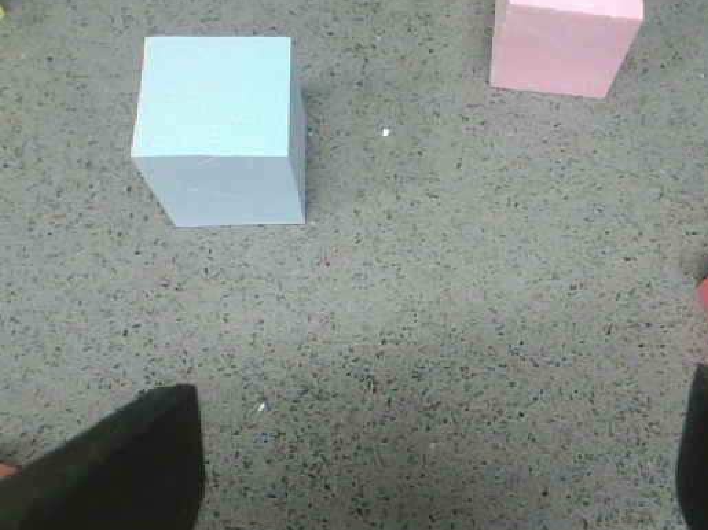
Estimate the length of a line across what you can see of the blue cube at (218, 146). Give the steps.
Actual size ~ 8.2 cm
Endpoints: (218, 37), (218, 224)
Size in the image = 224 - 37 = 187 px
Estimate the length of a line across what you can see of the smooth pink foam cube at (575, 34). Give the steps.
Actual size ~ 6.7 cm
Endpoints: (494, 34), (635, 34)
Size in the image = 635 - 494 = 141 px
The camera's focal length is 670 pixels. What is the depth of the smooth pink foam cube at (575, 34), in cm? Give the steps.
Distance from the camera = focal length * actual size / size in the image = 670 * 6.7 / 141 = 31.8 cm
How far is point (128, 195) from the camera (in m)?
0.32
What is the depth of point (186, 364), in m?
0.29
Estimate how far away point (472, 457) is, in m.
0.28
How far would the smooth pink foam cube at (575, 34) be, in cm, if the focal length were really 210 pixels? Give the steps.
Distance from the camera = focal length * actual size / size in the image = 210 * 6.7 / 141 = 10.0 cm
